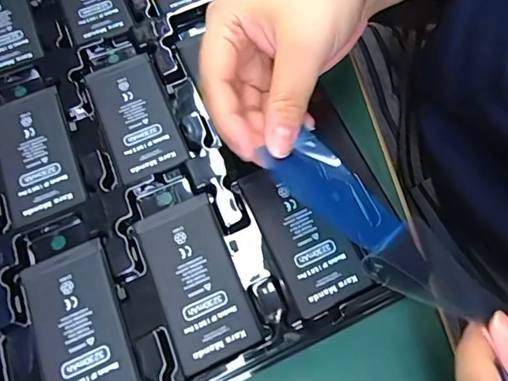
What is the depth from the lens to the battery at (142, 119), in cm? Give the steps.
Edges: (114, 64), (157, 173)
True size across the line of sight: about 7.3 cm
Apparent size = sqrt((157 - 114)^2 + (173 - 64)^2) = 117 px
Focal length: about 480 px
Distance from the camera = focal length * true size / apparent size = 480 * 7.3 / 117 = 29.9 cm
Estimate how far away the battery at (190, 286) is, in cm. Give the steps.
Edges: (164, 209), (227, 359)
True size across the line of sight: about 8.6 cm
Apparent size = sqrt((227 - 164)^2 + (359 - 209)^2) = 163 px
Distance from the camera = focal length * true size / apparent size = 480 * 8.6 / 163 = 25.3 cm
